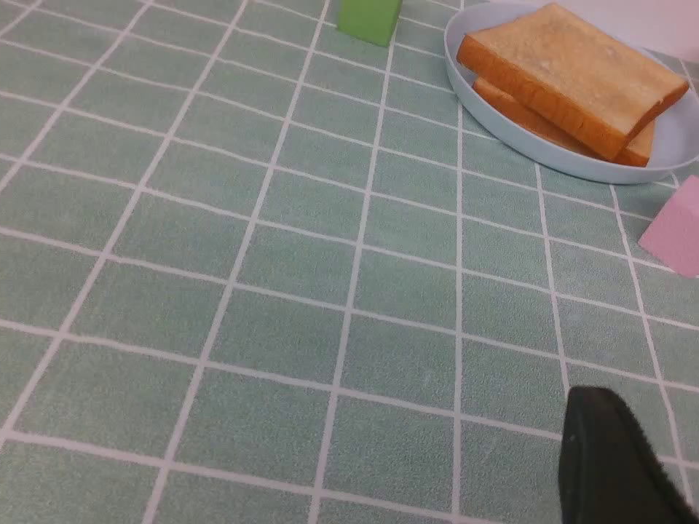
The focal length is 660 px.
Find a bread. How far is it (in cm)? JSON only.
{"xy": [578, 77], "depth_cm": 40.1}
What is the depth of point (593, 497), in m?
0.086
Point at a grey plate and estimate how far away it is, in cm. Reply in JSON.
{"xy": [681, 126], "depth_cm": 44.9}
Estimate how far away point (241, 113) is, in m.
0.340
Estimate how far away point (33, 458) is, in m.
0.197
